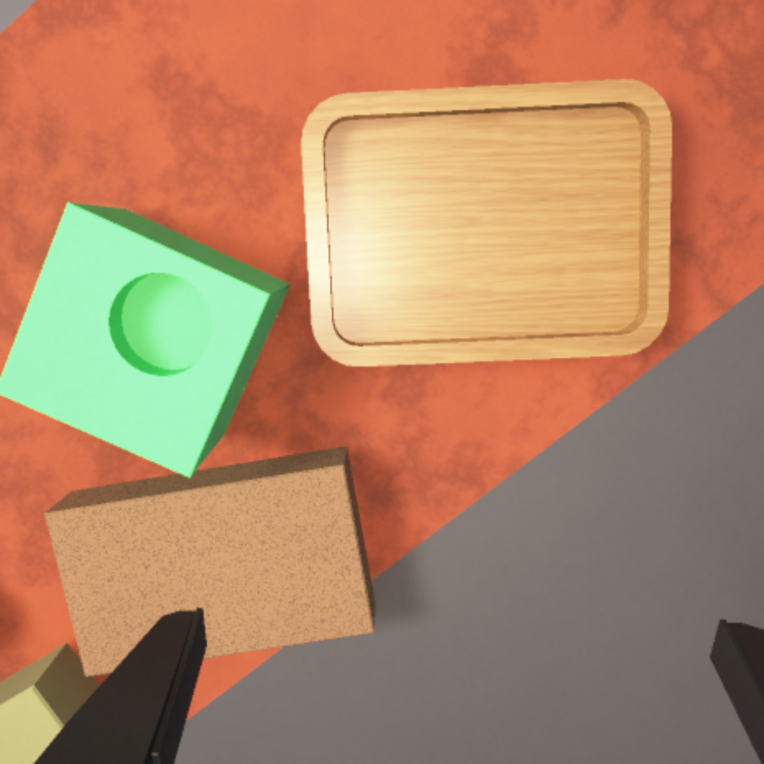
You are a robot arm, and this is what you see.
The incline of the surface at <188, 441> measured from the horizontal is 0 degrees.
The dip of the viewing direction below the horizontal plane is 80 degrees.
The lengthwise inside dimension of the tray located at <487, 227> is 5 inches.
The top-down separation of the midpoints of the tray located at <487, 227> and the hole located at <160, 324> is 5 inches.
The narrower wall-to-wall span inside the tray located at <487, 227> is 3 inches.
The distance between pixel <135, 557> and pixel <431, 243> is 7 inches.
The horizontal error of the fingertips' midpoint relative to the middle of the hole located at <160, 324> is 3 inches.
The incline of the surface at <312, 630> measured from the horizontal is 0 degrees.
